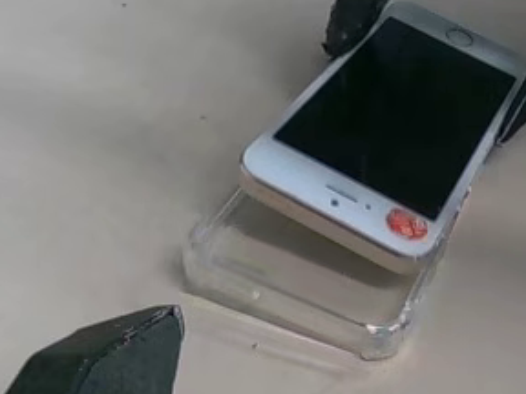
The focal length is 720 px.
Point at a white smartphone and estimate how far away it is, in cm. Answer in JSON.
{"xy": [371, 159], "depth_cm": 20.2}
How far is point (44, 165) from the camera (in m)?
0.20
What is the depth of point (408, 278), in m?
0.19
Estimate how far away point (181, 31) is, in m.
0.27
